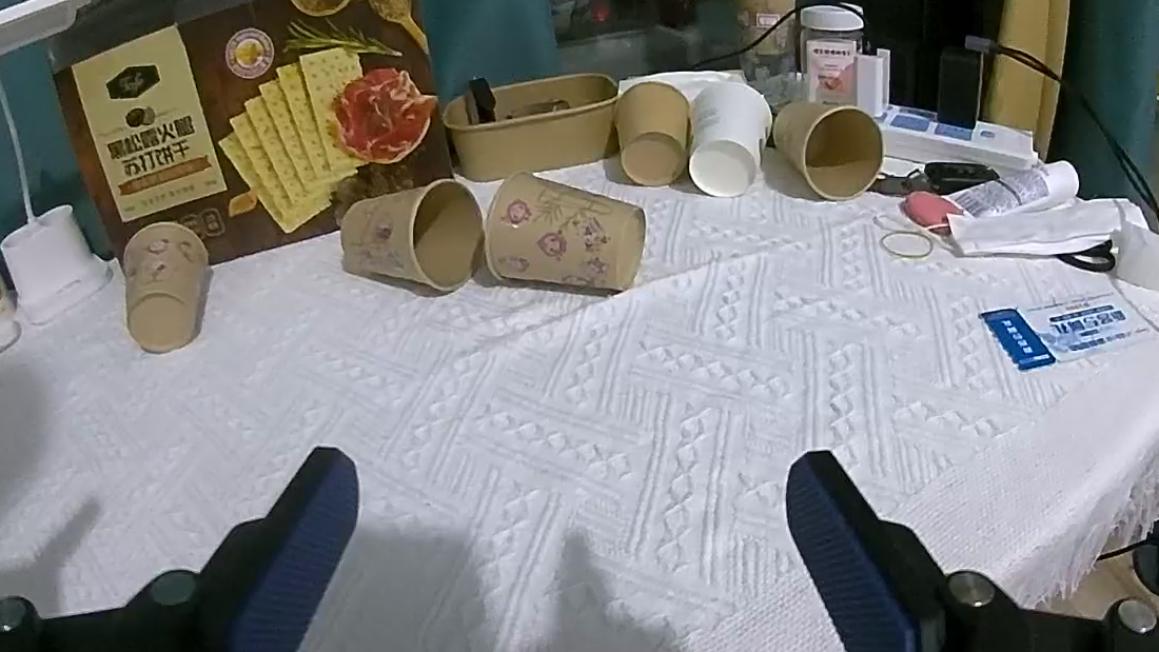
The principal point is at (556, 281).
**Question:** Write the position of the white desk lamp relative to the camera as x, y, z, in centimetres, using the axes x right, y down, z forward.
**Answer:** (-51.0, -1.4, 49.2)

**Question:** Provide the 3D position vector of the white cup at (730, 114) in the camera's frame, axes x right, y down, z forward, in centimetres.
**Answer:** (13.0, -13.2, 49.1)

